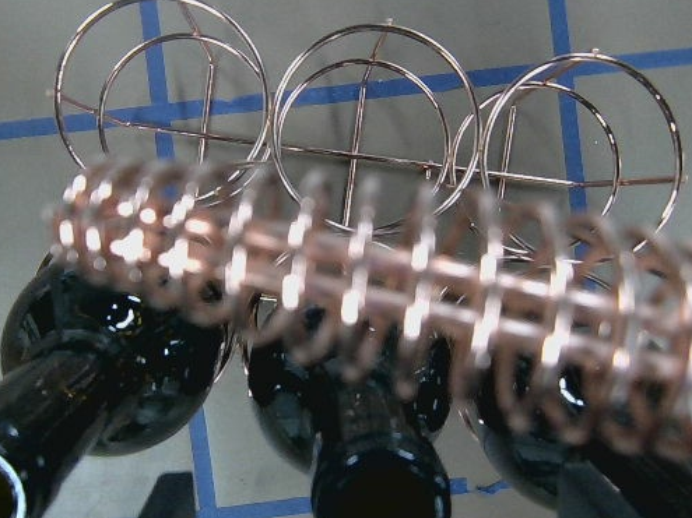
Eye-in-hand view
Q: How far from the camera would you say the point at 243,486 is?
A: Depth: 38.2 centimeters.
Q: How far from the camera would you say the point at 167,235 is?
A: Depth: 13.5 centimeters.
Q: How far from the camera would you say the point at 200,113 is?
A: Depth: 36.8 centimeters.
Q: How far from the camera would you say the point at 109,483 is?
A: Depth: 37.8 centimeters.
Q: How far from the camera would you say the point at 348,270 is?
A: Depth: 12.3 centimeters.
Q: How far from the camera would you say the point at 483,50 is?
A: Depth: 37.5 centimeters.
